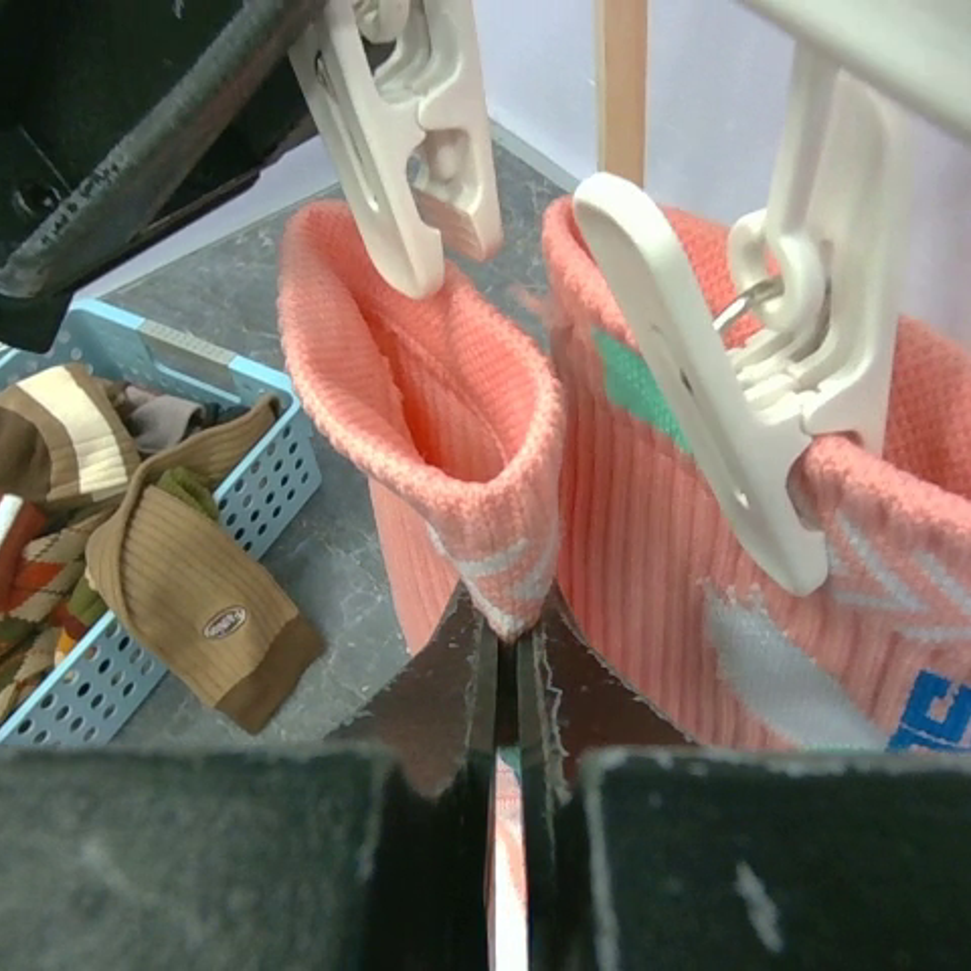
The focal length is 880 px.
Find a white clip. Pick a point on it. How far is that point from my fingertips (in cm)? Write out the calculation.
Where the fingertips would meet: at (512, 587), depth ≈ 15.0 cm
White clip: at (397, 120), depth ≈ 11.0 cm
Forward = object depth - fingertip depth = 11.0 - 15.0 = -4.0 cm
Right of the fingertips ≈ -1.4 cm
Down from the fingertips ≈ -6.3 cm
Straight-line distance = √(forward² + right² + down²) = √((-4.0)² + (-1.4)² + (-6.3)²) = 7.6 cm
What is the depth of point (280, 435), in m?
0.52
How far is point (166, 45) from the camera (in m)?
0.10
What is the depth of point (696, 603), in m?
0.13
